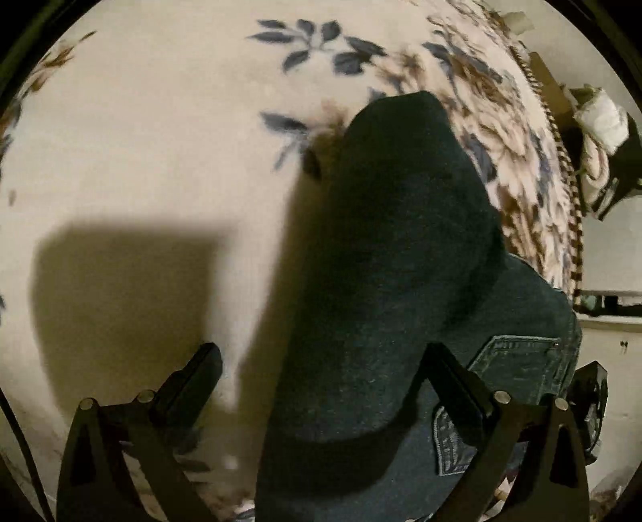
Q: Find the cream floral blanket. Give the pixel, then the depth in mm. If something is missing from the image, reply "null".
A: (140, 140), 70 millimeters
